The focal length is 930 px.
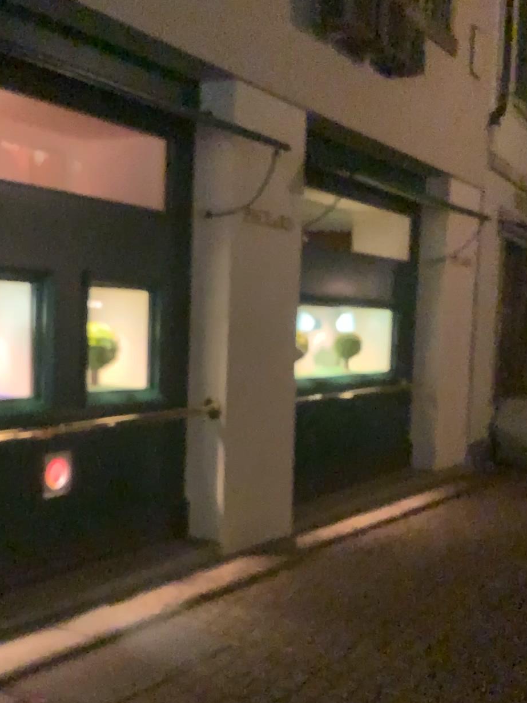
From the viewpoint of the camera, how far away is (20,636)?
4246 mm

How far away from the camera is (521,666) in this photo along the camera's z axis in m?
4.40

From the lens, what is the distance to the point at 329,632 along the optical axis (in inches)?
185

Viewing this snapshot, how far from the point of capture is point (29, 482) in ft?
16.2

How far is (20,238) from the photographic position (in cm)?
480

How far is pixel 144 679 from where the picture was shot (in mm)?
3936

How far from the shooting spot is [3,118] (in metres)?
4.80

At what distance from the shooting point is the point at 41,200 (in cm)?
495
